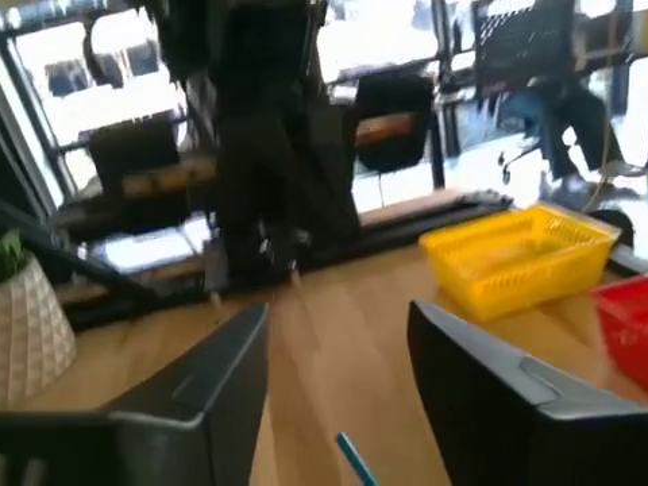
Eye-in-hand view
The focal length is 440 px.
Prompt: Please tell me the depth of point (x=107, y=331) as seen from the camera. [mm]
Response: ~548 millimetres

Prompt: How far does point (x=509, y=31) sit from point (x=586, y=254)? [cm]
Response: ~198.0 centimetres

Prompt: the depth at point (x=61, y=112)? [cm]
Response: ~307.0 centimetres

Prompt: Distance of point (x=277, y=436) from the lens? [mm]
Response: ~344 millimetres

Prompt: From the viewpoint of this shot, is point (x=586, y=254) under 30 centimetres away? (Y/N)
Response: N

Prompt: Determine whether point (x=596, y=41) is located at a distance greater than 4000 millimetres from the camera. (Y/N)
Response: N

